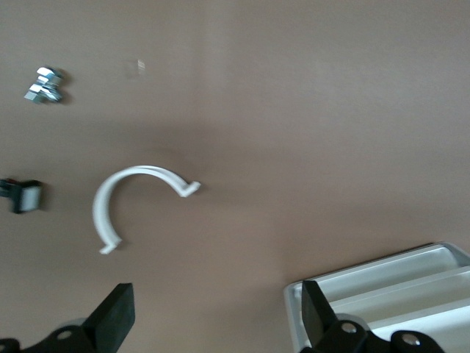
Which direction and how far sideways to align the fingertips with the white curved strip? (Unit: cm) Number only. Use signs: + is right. -7.3
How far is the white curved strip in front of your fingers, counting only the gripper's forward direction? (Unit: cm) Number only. 28.2
